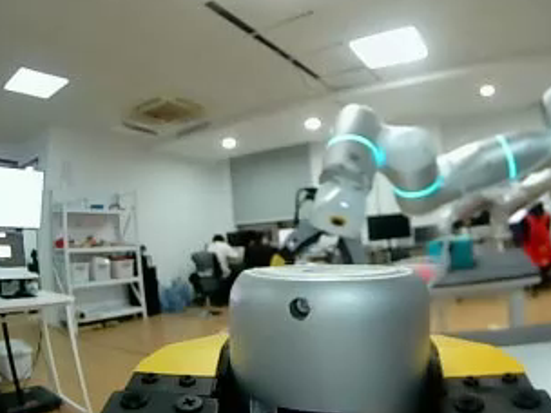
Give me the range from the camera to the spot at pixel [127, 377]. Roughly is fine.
2.6 meters

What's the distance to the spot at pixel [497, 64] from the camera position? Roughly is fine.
3.3 meters

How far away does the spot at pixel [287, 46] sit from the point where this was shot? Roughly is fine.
3.1 meters

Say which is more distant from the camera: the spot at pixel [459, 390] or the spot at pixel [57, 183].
the spot at pixel [57, 183]

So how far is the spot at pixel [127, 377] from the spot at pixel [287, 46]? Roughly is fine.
3.0 meters

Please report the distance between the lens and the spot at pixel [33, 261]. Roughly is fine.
4.8 meters

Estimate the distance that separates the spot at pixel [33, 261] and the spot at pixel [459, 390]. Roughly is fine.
6.0 meters

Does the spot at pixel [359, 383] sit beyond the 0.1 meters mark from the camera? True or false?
false

